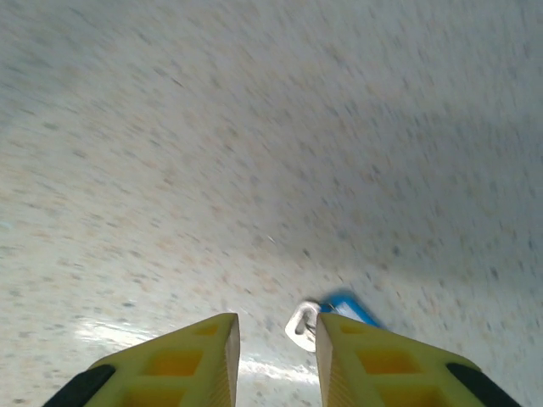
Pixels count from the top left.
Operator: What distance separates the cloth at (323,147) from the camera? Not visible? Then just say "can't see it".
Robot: can't see it
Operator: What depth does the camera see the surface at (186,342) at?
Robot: 0.073 m
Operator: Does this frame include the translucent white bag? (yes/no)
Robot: no
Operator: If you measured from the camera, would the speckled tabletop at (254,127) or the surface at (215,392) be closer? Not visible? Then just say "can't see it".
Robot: the surface at (215,392)
